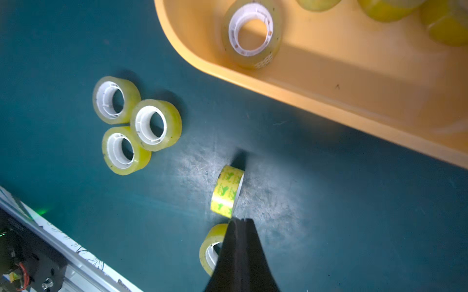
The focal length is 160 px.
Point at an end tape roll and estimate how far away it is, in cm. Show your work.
Position in the image: (226, 192)
Edge pixels: (215, 187), (238, 195)
Apparent size = sqrt((238 - 215)^2 + (195 - 187)^2) = 24 px
True size ≈ 1.9 cm
Depth = focal length * true size / apparent size = 160 * 1.9 / 24 = 12.7 cm
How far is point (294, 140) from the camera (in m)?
0.15
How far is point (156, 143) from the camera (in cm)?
15.8
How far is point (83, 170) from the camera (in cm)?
20.4
